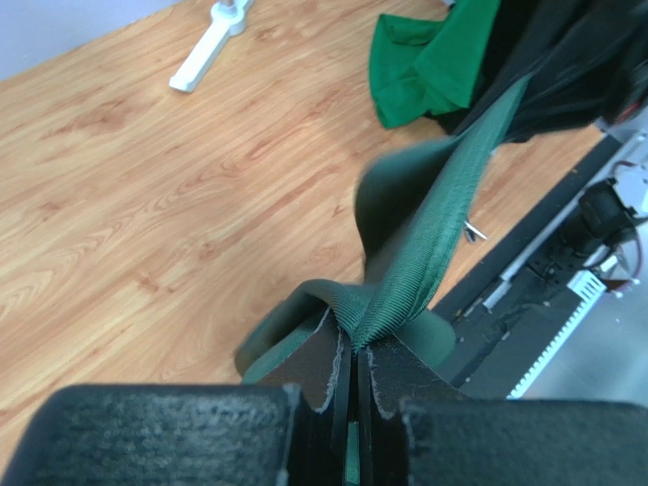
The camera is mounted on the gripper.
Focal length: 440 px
Please compare the point at [287, 98] and the point at [115, 257] and say which is nearer to the camera.
[A] the point at [115, 257] [B] the point at [287, 98]
[A]
Report the point-to-point distance between the point at [287, 98] and the point at [24, 180].
[A] 0.06 m [B] 0.41 m [C] 0.22 m [D] 0.11 m
[B]
which one closer to camera, the point at [152, 122] or the point at [518, 340]?
[A] the point at [518, 340] [B] the point at [152, 122]
[A]
how far away is the point at [574, 246] from the camera in this shot
[A] 0.41 m [B] 1.66 m [C] 0.65 m [D] 1.04 m
[C]
How far away does the point at [24, 180] sit from the point where this was shot?
[A] 1.31 m [B] 0.65 m
[B]
Quick one: depth of the point at [85, 91]?
[A] 1.12 m [B] 0.72 m
[B]
How far are the point at [152, 122] and the point at [518, 340] from each other?
[A] 1.39 m [B] 0.30 m [C] 0.64 m
[C]
